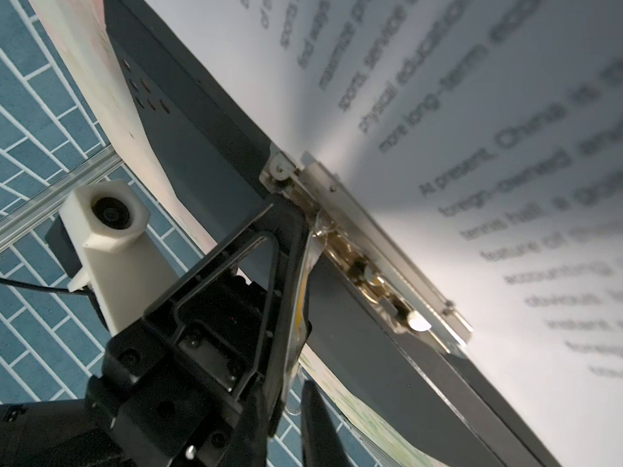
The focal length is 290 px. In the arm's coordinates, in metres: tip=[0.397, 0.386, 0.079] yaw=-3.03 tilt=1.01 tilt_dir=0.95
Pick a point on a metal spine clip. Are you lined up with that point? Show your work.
Metal spine clip: pixel (365, 267)
Spot straight below the gripper: (372, 283)
Offset right in the image: about -0.006 m
Offset up in the image: about 0.003 m
Image right, in the arm's axes = (cos(yaw), sin(yaw)) = (cos(-3.03), sin(-3.03)) = (-0.994, -0.111)
Image up, in the arm's axes = (-sin(yaw), cos(yaw)) = (0.111, -0.994)
Move = offset right * image right + offset up * image up = -0.006 * (-0.994, -0.111) + 0.003 * (0.111, -0.994) = (0.006, -0.002) m
New position = tip + move = (0.397, 0.386) + (0.006, -0.002) = (0.403, 0.384) m
Length of the move = sqrt(0.006^2 + (-0.002)^2) = 0.006 m
Lined up (within 0.02 m)? 0.006 < 0.02, so yes
